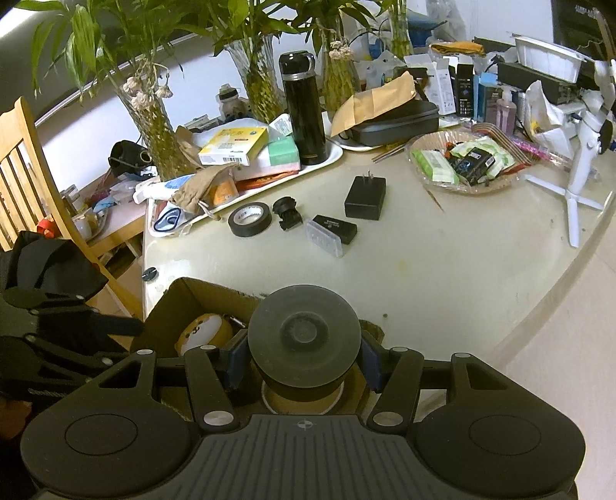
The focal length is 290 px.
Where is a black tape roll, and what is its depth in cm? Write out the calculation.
Location: (251, 219)
Edge pixels: (230, 227), (270, 212)
Size in pixels = √((270 − 230)² + (227 − 212)²) = 43 px
True size ≈ 7.0 cm
Depth = focal length × true size / size in pixels = 290 × 7.0 / 43 = 47.2 cm
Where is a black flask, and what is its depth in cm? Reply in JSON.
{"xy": [298, 73], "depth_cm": 43.7}
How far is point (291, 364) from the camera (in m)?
0.119
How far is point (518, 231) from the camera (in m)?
0.357
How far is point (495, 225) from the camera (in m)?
0.375
